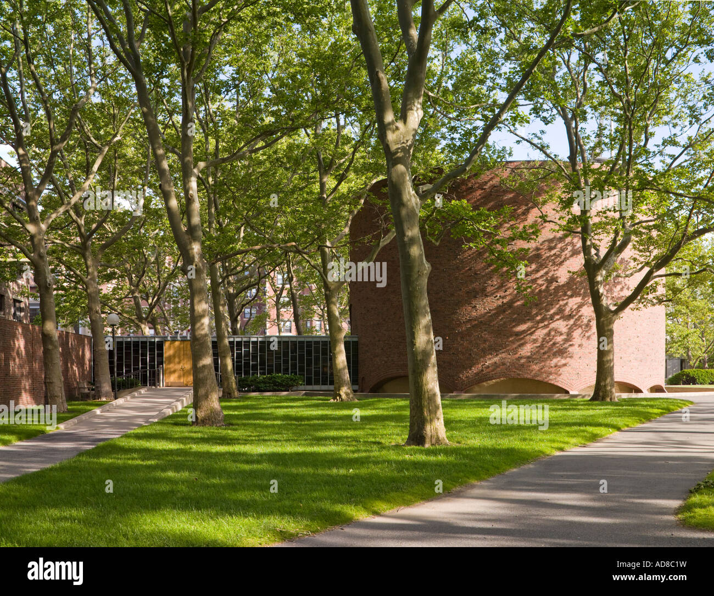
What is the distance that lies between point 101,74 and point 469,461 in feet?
64.9

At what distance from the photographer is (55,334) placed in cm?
2070

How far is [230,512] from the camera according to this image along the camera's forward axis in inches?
295

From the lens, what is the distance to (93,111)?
24219 mm

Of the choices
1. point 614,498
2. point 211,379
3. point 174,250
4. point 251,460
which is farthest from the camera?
point 174,250

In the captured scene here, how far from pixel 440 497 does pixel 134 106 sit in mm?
21263

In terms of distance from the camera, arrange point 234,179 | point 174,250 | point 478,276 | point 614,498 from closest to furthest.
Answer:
point 614,498, point 234,179, point 478,276, point 174,250

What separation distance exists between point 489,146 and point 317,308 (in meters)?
41.7

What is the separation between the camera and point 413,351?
42.2 feet

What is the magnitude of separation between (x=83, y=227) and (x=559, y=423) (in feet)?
61.8

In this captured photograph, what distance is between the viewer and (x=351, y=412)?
2148 centimetres

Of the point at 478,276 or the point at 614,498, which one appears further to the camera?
the point at 478,276

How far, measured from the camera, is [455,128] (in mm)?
19500

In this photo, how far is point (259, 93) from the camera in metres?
25.6

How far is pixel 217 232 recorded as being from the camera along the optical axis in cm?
2642

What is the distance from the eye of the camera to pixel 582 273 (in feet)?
93.8

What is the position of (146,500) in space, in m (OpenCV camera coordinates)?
(-2.50, 2.41, 8.20)

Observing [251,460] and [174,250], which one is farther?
[174,250]

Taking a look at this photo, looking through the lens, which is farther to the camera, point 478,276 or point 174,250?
point 174,250

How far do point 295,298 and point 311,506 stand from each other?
36.7 metres

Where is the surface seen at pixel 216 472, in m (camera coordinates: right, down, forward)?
(-2.07, 2.57, 10.14)

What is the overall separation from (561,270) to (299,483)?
24.4 meters

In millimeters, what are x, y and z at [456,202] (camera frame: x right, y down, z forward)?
(2470, -2368, 17094)
